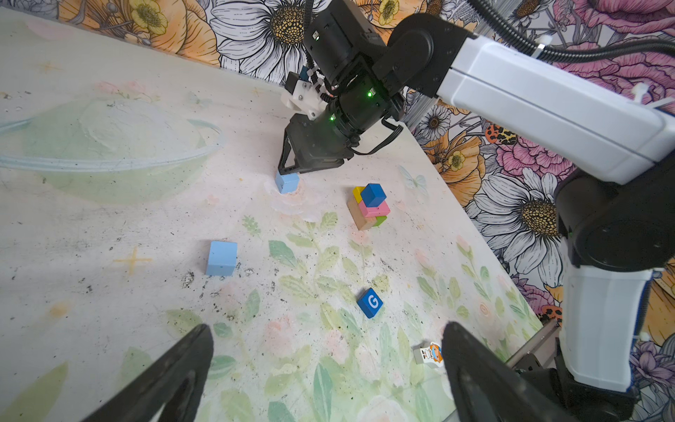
What is the depth value of the spot at (285, 168), in centimeters? Just the number.
38.8
Figure out the depth difference between the spot at (500, 338) and the closer spot at (48, 321)
Report lengths in centimeters. Just the number.
26.6
Of the two, the spot at (174, 322) and the spot at (479, 228), which is closest to the camera?
spot at (174, 322)
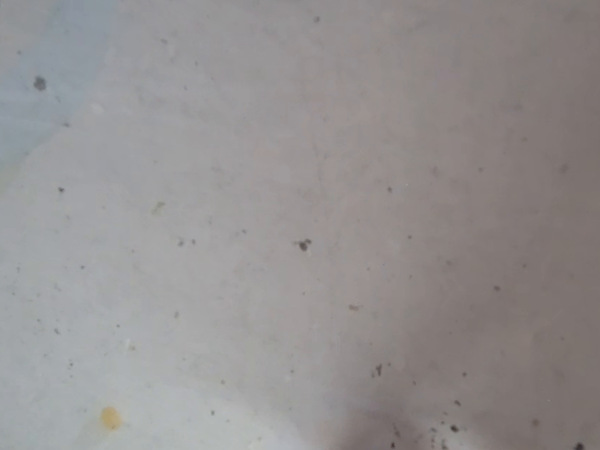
What is the depth value of the spot at (260, 196), in centimeters? Just the number.
11.9
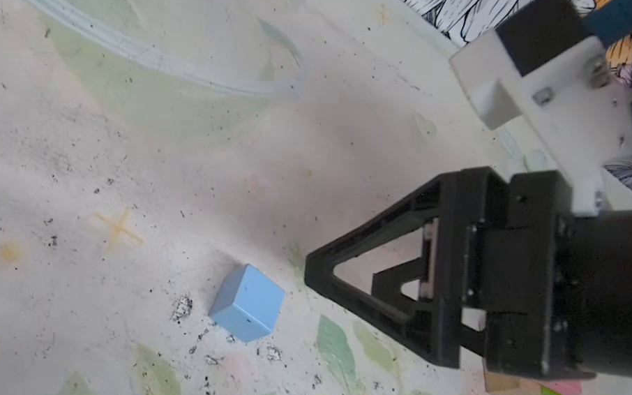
What is the depth value of the spot at (139, 183), in centimeters? Just the number.
28.7
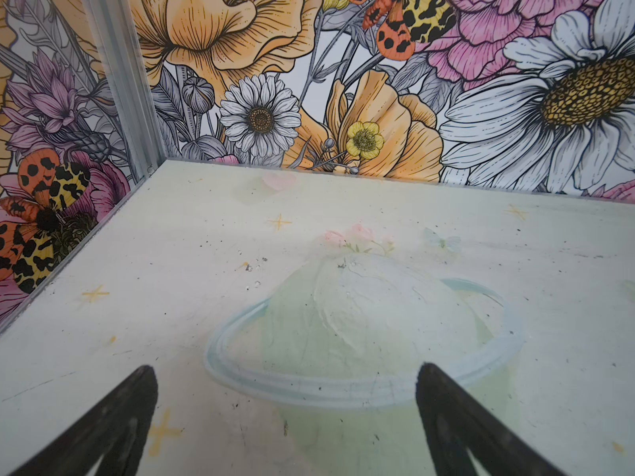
What is the depth value of the spot at (236, 40), in centimeters? Just the number.
34.9
